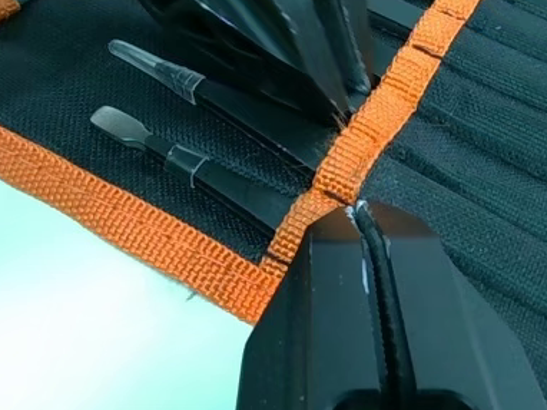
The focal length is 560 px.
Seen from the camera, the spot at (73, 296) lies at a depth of 4.2 inches.
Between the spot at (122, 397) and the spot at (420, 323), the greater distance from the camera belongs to the spot at (122, 397).
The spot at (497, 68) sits 5.0 inches from the camera.
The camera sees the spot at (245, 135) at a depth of 4.7 inches.
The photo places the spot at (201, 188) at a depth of 4.5 inches.
